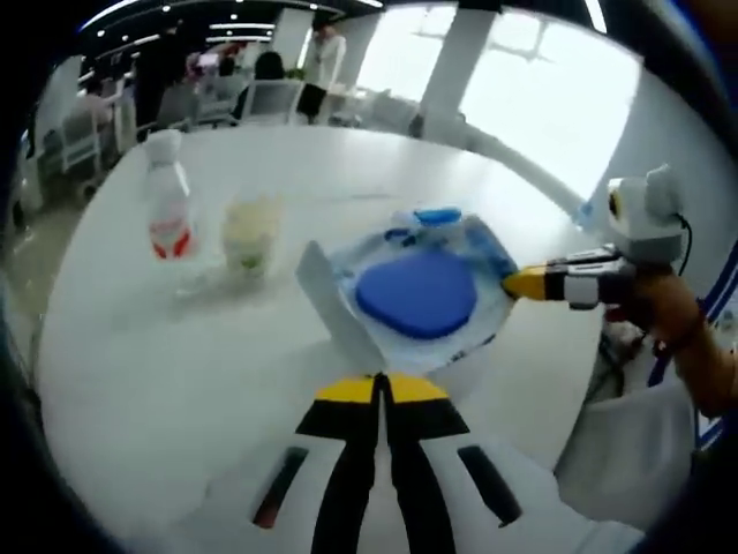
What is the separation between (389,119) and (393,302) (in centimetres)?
252.6

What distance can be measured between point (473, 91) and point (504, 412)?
2.928 m

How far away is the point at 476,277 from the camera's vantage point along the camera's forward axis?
20.9 centimetres

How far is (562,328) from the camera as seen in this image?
0.372 metres

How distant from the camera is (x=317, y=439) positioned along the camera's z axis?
0.202 feet

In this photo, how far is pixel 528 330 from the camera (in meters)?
0.337

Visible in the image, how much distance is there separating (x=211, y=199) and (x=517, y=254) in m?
0.656

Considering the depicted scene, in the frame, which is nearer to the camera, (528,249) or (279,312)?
(279,312)

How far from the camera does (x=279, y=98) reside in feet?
3.515

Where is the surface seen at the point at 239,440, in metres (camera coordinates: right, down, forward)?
(-0.113, 0.138, 0.139)

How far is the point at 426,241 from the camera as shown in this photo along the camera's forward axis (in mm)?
224

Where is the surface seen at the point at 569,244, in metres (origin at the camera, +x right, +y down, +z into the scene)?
(0.807, -0.111, 0.805)

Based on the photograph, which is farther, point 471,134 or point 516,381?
point 471,134

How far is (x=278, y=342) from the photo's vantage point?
0.716 ft

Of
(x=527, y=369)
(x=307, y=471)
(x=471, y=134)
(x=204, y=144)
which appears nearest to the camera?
(x=307, y=471)

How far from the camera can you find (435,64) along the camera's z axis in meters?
2.202

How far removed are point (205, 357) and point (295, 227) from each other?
22.8 centimetres

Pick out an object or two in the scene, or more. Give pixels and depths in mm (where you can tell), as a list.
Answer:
- clear plastic bag (484, 248)
- tissue pack (435, 222)
- paper cup (248, 231): 207 mm
- white round table (173, 359)
- water bottle (168, 211)
